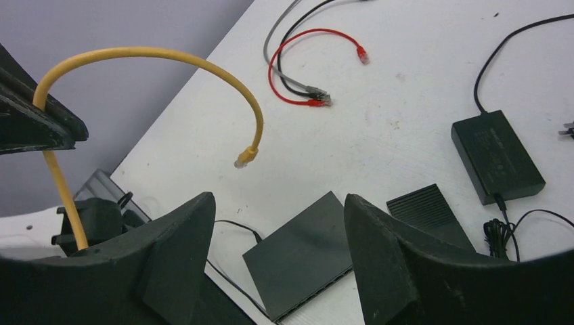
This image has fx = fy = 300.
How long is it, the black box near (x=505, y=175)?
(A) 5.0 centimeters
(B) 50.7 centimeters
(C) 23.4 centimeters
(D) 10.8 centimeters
(D) 10.8 centimeters
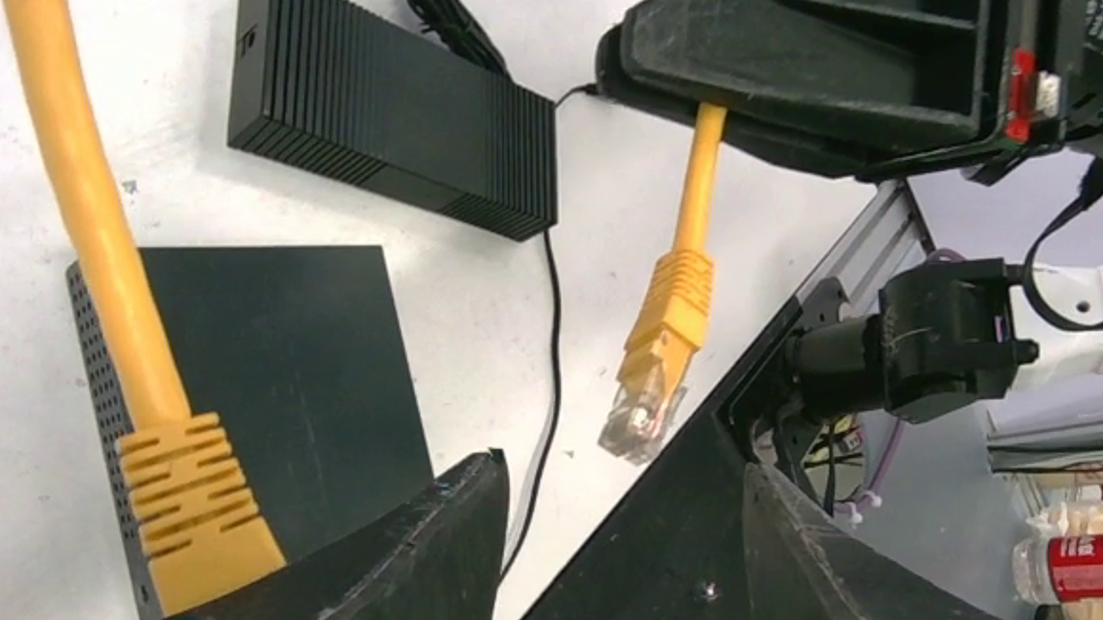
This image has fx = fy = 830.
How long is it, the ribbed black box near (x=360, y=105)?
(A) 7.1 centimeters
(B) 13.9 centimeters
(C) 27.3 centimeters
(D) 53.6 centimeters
(B) 13.9 centimeters
